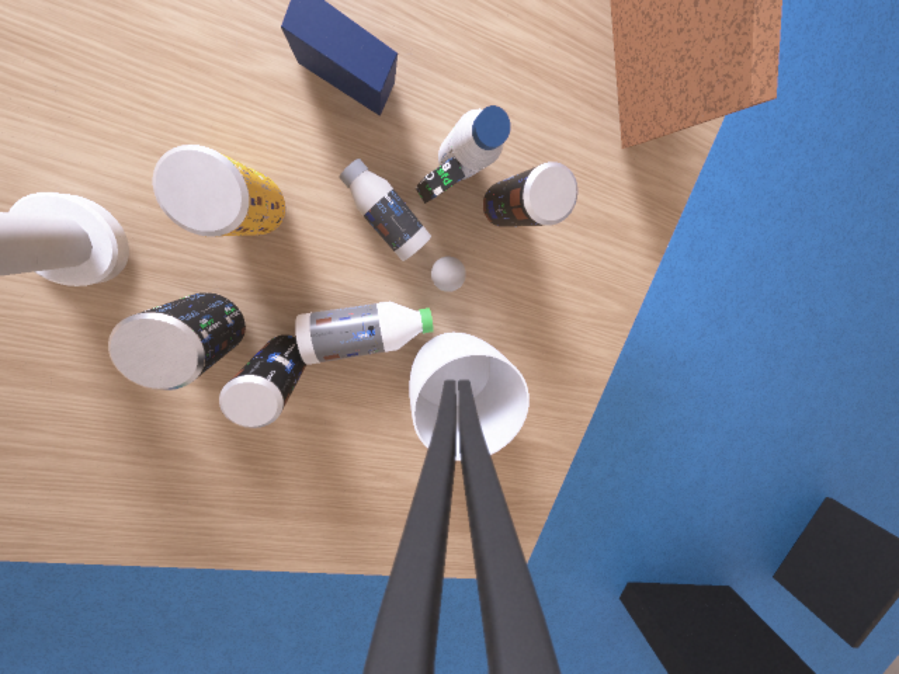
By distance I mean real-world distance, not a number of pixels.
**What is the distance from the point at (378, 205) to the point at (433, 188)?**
0.068 m.

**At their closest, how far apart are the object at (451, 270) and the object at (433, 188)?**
0.065 m.

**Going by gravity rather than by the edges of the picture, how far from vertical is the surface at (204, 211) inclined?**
90 deg.

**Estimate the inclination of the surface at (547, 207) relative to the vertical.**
90 deg.

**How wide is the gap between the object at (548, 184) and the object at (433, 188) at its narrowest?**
0.045 m.

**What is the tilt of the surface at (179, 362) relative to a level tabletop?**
0 deg.

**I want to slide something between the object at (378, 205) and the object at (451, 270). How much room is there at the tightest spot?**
0.027 m.

